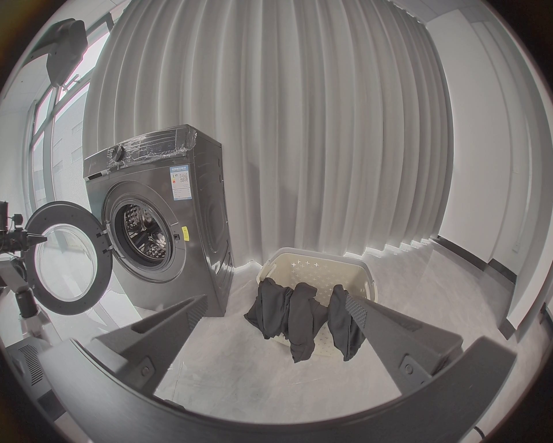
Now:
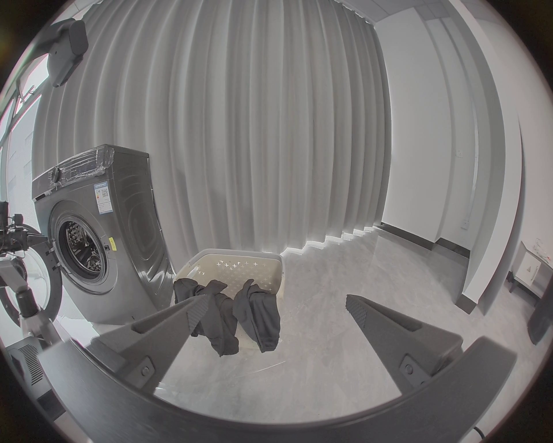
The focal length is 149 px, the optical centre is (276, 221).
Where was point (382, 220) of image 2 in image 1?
[439, 233]
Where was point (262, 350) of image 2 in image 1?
[345, 359]
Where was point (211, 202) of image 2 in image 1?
[280, 199]
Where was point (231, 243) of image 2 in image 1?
[296, 243]
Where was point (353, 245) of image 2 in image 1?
[411, 257]
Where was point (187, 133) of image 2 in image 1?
[263, 126]
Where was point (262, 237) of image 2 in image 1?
[326, 239]
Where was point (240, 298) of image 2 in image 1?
[338, 305]
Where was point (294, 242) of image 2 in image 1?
[355, 247]
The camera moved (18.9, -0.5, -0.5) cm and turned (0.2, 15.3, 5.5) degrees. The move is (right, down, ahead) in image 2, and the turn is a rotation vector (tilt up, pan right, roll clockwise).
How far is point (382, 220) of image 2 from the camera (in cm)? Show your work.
Same point in image 1: (439, 233)
Lens distortion: too large to triangulate
Depth by eye ≈ 174.3 cm
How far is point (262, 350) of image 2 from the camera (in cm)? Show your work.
Same point in image 1: (345, 359)
Lens distortion: too large to triangulate
Depth by eye ≈ 35.4 cm
